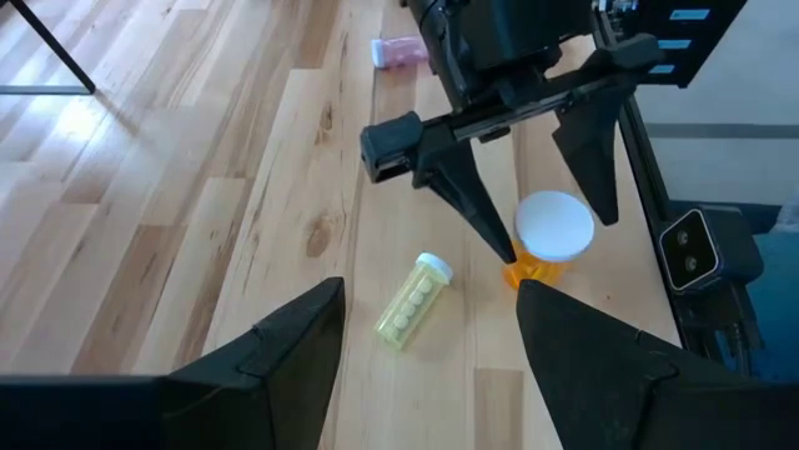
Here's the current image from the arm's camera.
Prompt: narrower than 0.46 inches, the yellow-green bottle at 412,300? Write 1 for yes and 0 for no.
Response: 0

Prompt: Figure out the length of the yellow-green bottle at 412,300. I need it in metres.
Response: Somewhere around 0.066 metres.

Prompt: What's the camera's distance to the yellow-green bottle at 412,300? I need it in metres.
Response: Estimated at 0.283 metres.

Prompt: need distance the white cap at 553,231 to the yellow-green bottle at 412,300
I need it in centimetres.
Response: Looks like 10.7 centimetres.

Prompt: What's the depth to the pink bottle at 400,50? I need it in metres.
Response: Roughly 0.402 metres.

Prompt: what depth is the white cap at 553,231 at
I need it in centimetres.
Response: Around 23.1 centimetres.

